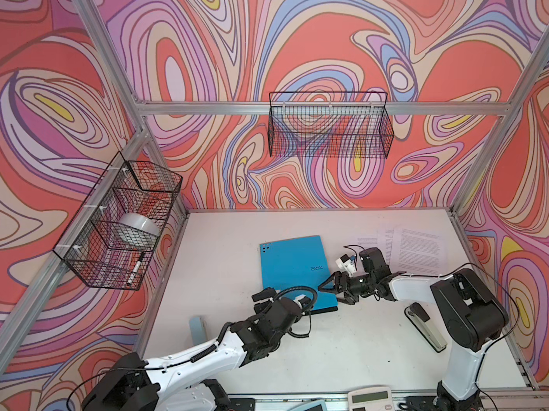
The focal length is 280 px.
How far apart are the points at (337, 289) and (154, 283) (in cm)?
68.4
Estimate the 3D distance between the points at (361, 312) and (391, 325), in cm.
10.2
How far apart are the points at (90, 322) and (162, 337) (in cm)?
20.4
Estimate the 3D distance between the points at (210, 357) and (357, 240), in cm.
75.8
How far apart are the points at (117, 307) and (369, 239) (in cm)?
88.4
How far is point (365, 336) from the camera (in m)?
0.890
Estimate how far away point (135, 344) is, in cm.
91.2
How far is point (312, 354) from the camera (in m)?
0.850
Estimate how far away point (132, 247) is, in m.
0.768
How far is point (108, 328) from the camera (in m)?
0.801
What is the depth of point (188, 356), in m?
0.490
